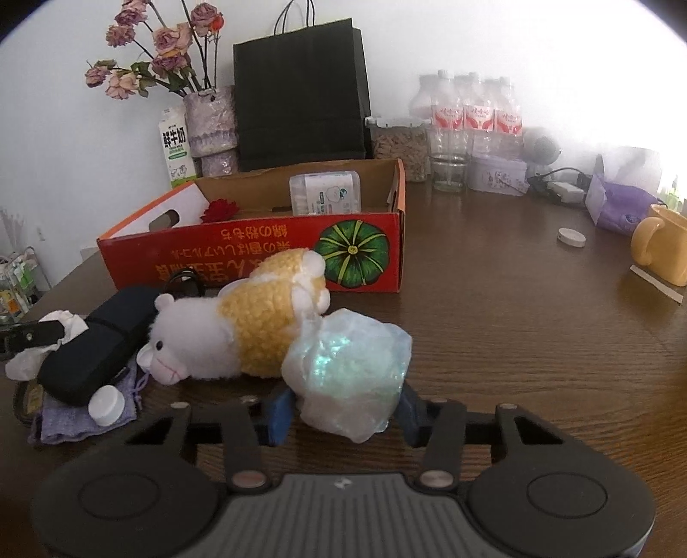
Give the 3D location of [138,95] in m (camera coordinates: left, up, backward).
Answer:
(0.579, 0.602, -0.604)

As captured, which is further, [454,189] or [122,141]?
[122,141]

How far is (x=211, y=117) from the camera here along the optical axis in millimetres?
524

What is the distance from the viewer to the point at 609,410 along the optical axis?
145 millimetres

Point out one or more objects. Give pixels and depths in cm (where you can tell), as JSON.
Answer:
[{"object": "yellow mug", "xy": [661, 248]}, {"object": "pouch", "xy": [95, 339], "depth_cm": 18.7}, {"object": "crumpled clear plastic bag", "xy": [348, 364]}, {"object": "lilac cloth", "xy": [64, 420]}]

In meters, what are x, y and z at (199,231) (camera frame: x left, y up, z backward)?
(0.123, 0.067, -0.247)

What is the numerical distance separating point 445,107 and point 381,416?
22.95 inches

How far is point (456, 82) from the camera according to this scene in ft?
1.545

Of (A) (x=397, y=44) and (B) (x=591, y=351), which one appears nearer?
(B) (x=591, y=351)

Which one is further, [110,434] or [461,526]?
[110,434]

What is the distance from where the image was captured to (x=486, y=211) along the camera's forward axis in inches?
16.29

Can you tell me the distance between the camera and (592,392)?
0.158 meters

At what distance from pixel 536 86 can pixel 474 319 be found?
58.8cm

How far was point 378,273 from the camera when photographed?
253 millimetres

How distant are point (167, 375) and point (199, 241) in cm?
12.9

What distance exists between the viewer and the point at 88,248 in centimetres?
99.4

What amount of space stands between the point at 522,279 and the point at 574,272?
7.6 cm

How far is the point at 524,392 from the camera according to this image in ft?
0.561
